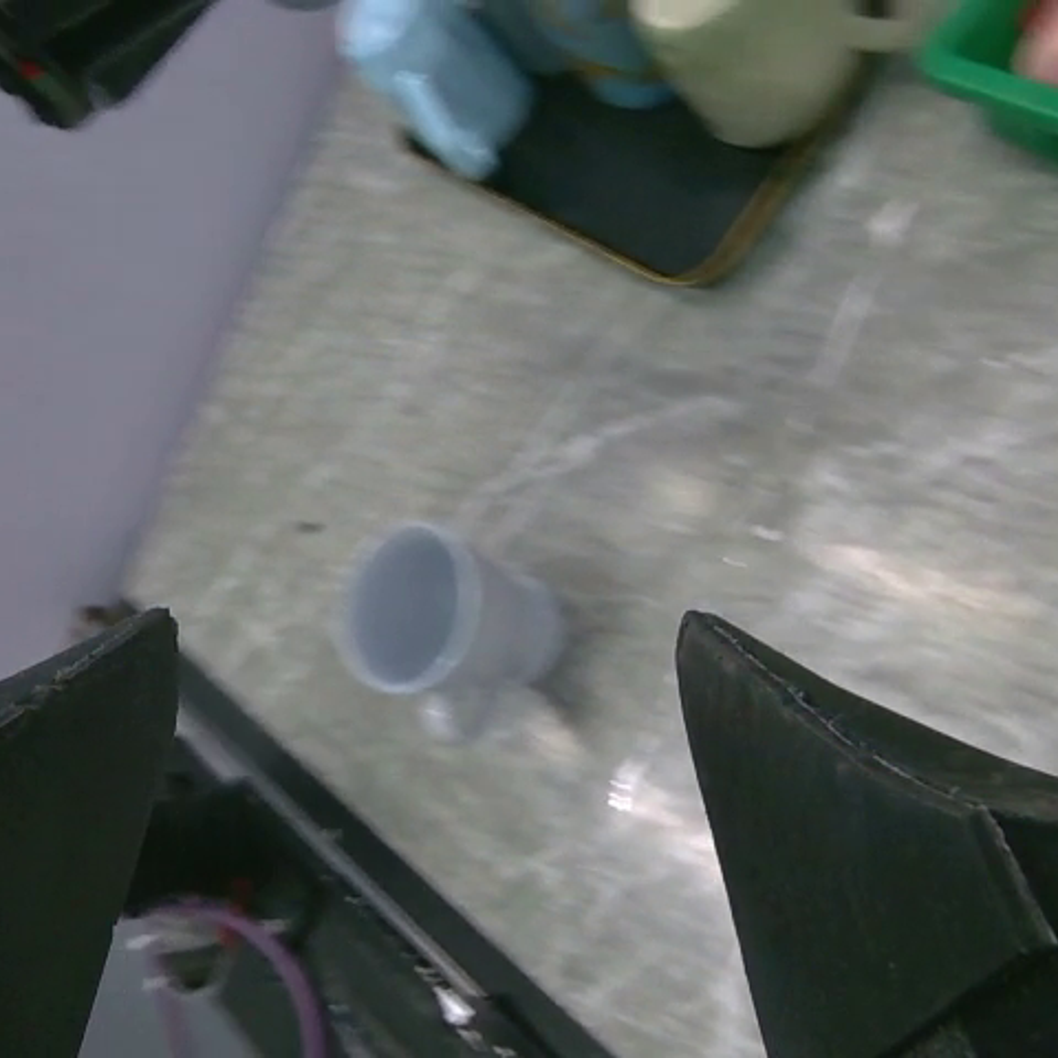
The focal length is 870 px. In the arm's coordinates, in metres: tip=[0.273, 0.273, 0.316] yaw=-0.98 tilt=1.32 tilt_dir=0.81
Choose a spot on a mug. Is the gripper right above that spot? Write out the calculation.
Mug: at (761, 67)
Spot straight below the gripper: (914, 760)
Offset right in the image ≈ 0.007 m, ignoring height (the point only appears left of the landing spot because of the viewpoint)
Offset up in the image ≈ 0.316 m
Image right, in the arm's axes = (cos(yaw), sin(yaw)) = (cos(-0.98), sin(-0.98)) = (0.557, -0.830)
Image up, in the arm's axes = (-sin(yaw), cos(yaw)) = (0.830, 0.557)
Move = offset right × image right + offset up × image up = 0.007 × (0.557, -0.830) + 0.316 × (0.830, 0.557) = (0.266, 0.170) m
Target = tip + move = (0.273, 0.273) + (0.266, 0.170) = (0.539, 0.443) m
Distance to move = √(0.266² + 0.170²) = 0.316 m
Lined up (within 0.02 m)? 0.316 ≥ 0.02, so no
